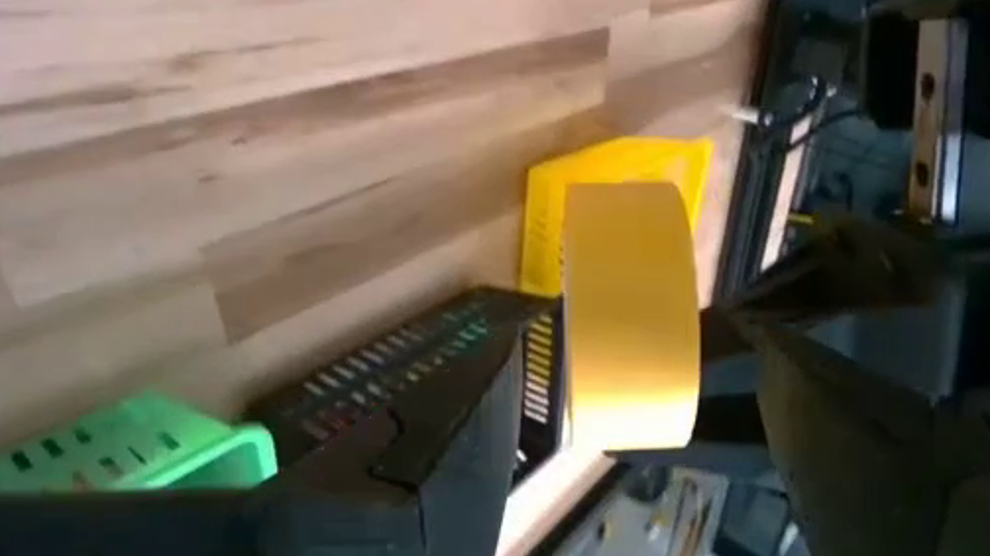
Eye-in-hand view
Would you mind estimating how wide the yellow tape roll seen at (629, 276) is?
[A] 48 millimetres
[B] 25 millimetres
B

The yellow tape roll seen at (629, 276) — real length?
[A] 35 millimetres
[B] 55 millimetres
B

